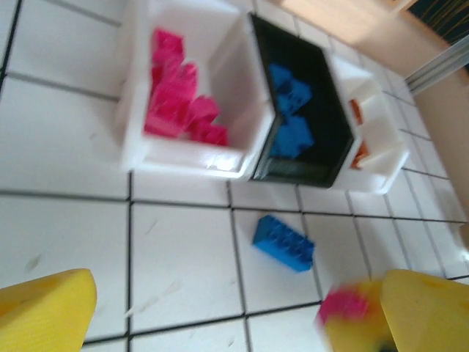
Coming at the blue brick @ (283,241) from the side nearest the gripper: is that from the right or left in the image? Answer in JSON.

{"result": "left"}

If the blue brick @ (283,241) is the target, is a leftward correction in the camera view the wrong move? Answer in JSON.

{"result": "yes"}

